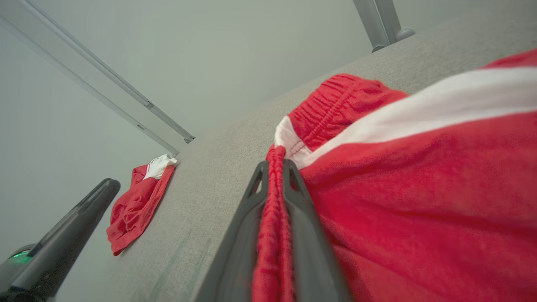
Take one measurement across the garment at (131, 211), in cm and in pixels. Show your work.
Real size ≈ 22.1 cm
Edge pixels: (112, 251), (160, 156)
Apparent size = √((160 - 112)² + (251 - 156)²) = 106 px
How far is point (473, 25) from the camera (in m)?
0.192
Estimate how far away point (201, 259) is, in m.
0.208
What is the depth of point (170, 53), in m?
0.755
